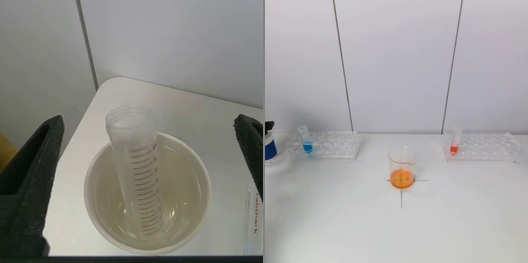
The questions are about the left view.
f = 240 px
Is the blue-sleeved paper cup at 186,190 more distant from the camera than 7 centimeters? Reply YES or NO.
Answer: YES
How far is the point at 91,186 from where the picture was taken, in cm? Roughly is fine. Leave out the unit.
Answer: 16
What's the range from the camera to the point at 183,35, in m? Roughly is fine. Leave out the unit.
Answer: 0.25
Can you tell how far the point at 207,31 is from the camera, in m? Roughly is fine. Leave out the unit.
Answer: 0.24
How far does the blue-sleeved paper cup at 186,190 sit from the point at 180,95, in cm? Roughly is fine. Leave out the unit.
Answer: 19
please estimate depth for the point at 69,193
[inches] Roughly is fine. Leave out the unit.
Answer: 10
